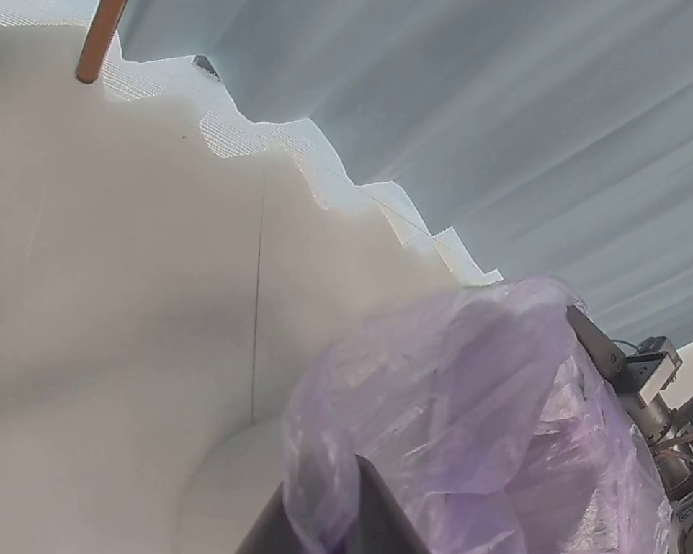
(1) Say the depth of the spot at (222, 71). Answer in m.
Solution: 0.448
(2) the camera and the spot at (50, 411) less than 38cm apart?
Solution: Yes
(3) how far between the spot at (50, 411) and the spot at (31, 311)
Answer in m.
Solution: 0.076
